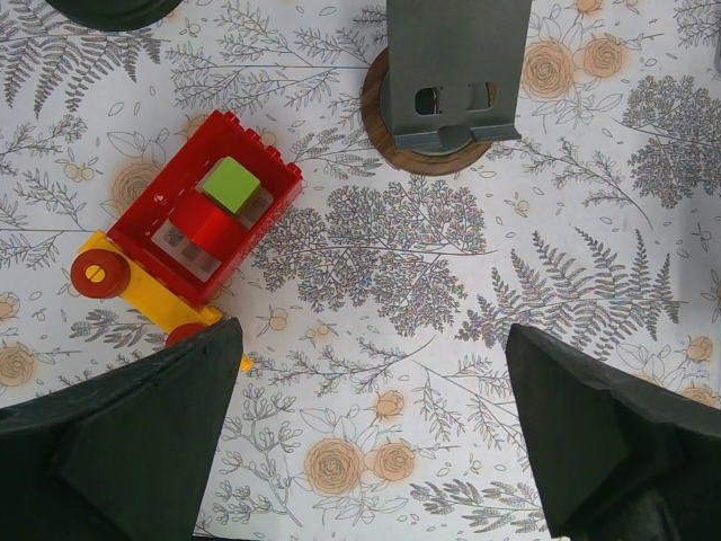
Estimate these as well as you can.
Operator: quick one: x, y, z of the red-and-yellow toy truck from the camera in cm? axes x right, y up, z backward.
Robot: (-10.9, 3.3, -29.0)
